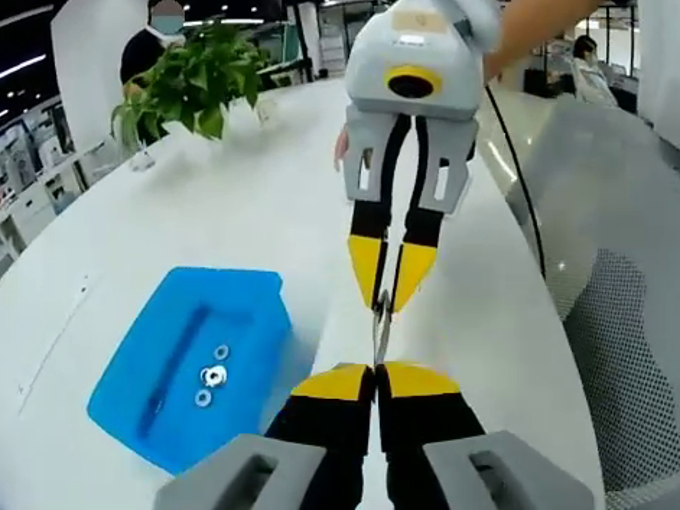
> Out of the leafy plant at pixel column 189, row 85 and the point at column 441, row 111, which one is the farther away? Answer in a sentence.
From the camera's viewpoint, the farther of the leafy plant at pixel column 189, row 85 and the point at column 441, row 111 is the leafy plant at pixel column 189, row 85.
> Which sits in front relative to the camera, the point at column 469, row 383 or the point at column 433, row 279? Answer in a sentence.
Of the point at column 469, row 383 and the point at column 433, row 279, nearest the camera position is the point at column 469, row 383.
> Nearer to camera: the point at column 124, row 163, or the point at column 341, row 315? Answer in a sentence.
Between the point at column 124, row 163 and the point at column 341, row 315, the one more in the foreground is the point at column 341, row 315.
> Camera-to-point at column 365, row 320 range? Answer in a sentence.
The point at column 365, row 320 lies at roughly 25 cm from the camera.
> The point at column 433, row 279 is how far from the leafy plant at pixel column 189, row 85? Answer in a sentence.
From the leafy plant at pixel column 189, row 85 to the point at column 433, row 279 it is 59 cm.
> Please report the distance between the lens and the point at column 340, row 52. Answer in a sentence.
From the lens, the point at column 340, row 52 is about 480 cm away.
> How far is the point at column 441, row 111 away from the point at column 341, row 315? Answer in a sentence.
From the point at column 441, row 111 to the point at column 341, row 315 it is 18 cm.
